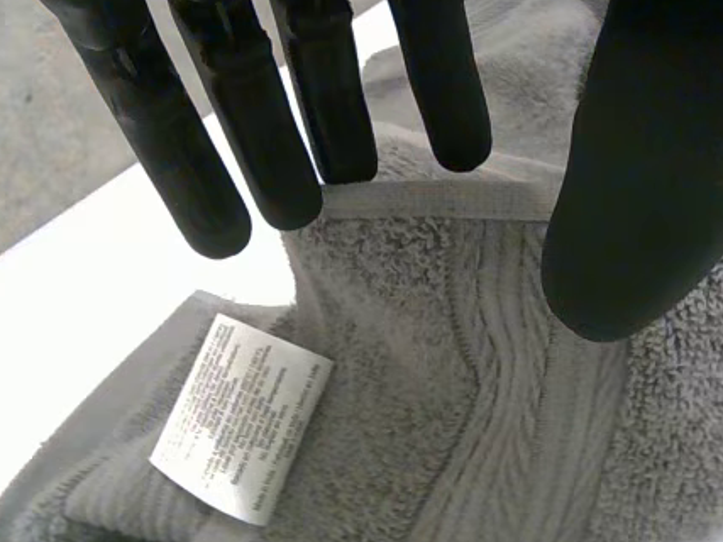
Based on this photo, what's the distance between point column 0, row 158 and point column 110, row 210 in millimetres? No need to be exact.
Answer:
122 mm
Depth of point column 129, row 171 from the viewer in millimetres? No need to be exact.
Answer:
665 mm
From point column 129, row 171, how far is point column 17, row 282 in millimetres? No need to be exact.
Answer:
152 mm
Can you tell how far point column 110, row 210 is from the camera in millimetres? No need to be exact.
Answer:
605 mm
